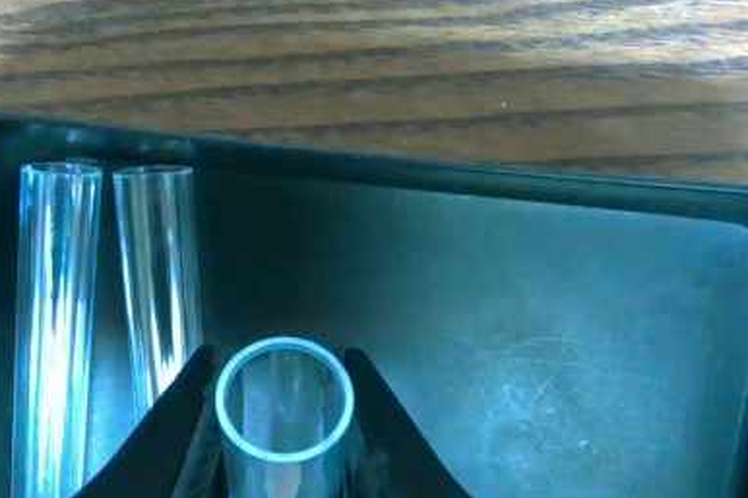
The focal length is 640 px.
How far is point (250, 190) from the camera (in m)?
0.138
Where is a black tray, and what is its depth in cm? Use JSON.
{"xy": [628, 334], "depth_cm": 13.7}
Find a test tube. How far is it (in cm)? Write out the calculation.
Location: (61, 185)
Edge pixels: (17, 346), (90, 348)
Size in the image = sqrt((90 - 17)^2 + (348 - 346)^2) = 73 px
Real size: about 1.5 cm
Distance from the camera = focal length * real size / size in the image = 640 * 1.5 / 73 = 13.2 cm
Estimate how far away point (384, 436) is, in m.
0.071
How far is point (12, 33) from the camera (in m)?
0.140
